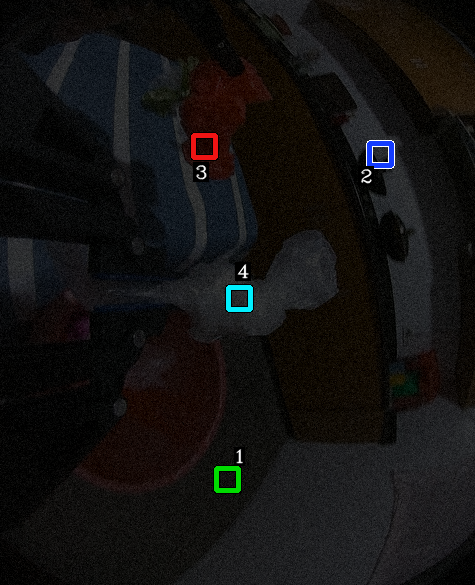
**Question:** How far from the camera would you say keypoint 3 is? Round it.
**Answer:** 15 centimetres.

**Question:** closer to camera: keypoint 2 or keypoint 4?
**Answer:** Keypoint 4.

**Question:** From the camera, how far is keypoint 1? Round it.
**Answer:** 88 centimetres.

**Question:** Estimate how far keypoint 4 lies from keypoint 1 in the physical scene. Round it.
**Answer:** 126 centimetres.

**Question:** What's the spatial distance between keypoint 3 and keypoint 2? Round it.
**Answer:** 164 centimetres.

